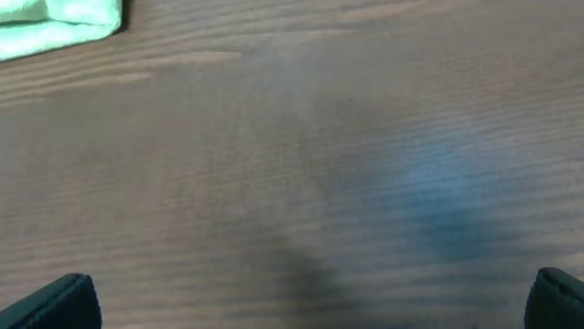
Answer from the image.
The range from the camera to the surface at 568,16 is 10.5in.
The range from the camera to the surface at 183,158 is 10.7in.
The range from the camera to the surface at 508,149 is 9.1in.
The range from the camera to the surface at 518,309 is 7.6in.
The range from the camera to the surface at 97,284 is 9.5in.
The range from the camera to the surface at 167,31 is 13.4in.
